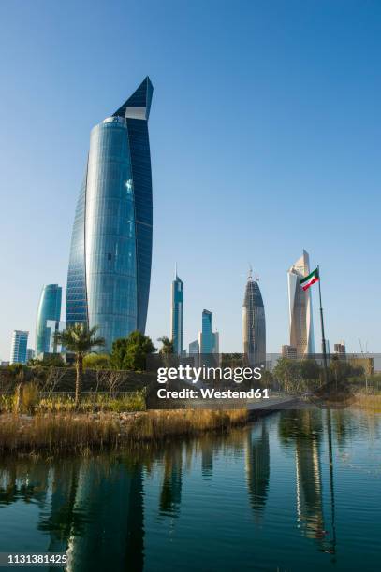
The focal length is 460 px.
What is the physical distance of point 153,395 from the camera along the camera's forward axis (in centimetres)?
5272

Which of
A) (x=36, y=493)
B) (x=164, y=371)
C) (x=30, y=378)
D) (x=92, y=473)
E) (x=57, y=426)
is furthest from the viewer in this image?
(x=164, y=371)

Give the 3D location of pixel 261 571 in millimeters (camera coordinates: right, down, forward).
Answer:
(1538, 6181, 10047)

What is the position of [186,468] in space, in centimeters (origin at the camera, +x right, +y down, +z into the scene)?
(-17, 821, 2086)

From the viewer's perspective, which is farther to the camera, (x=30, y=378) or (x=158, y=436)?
(x=30, y=378)

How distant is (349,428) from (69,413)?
2243 cm

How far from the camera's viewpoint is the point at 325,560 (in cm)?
1074

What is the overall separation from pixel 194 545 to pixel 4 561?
4.49 m

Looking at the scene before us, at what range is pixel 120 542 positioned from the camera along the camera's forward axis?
471 inches

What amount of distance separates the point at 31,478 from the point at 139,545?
319 inches

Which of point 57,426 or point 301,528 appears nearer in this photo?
point 301,528

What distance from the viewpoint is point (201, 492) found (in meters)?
17.1

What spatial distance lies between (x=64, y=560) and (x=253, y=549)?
4.51 meters

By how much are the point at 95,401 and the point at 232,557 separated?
32889 mm

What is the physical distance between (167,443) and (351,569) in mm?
18189

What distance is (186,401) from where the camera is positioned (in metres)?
52.8

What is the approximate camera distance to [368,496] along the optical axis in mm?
16406

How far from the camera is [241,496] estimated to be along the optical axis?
16.4 meters

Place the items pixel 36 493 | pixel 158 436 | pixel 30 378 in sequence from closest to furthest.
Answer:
1. pixel 36 493
2. pixel 158 436
3. pixel 30 378

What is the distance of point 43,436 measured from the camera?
22609 millimetres

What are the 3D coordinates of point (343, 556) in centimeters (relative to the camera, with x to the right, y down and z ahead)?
(363, 645, 1107)

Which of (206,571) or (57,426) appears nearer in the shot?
(206,571)

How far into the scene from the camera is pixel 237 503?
15.6 m
